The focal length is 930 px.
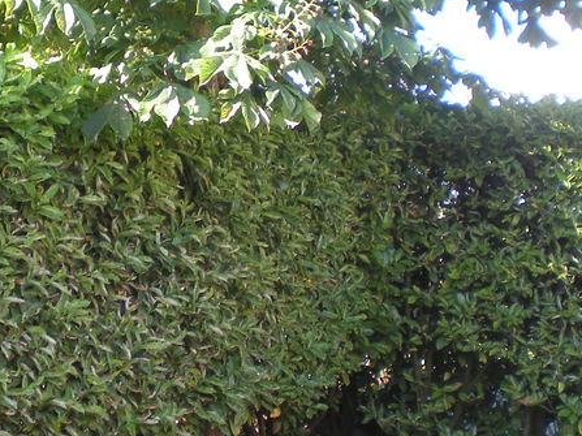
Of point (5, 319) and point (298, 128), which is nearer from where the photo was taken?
point (5, 319)

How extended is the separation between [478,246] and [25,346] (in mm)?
3176

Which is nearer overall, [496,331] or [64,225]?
[64,225]

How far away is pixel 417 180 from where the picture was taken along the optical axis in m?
6.01

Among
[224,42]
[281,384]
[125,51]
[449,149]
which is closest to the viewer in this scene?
[224,42]

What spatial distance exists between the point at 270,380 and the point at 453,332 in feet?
4.58

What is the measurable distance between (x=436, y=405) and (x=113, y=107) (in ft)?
10.9

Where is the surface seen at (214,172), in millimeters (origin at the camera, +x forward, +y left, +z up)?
(4453, 367, 218)

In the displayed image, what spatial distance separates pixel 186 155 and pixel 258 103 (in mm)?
660

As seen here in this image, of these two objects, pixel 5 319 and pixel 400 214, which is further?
pixel 400 214

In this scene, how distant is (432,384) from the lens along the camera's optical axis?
19.7 feet

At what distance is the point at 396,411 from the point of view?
6.01 metres

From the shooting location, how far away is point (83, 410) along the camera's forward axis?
3718 mm

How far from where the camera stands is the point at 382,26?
399 cm

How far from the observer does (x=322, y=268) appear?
535 centimetres

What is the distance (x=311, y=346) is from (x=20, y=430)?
206cm

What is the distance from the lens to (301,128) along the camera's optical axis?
526 centimetres

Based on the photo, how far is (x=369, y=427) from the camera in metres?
6.30

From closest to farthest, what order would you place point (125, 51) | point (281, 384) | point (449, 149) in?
point (125, 51), point (281, 384), point (449, 149)

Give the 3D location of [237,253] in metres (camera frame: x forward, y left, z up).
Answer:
(4.65, 0.27, -0.17)

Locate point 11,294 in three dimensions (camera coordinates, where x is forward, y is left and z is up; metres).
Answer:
(3.44, 1.05, -0.29)

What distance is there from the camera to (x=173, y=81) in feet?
12.4

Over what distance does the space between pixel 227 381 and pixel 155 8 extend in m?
1.83
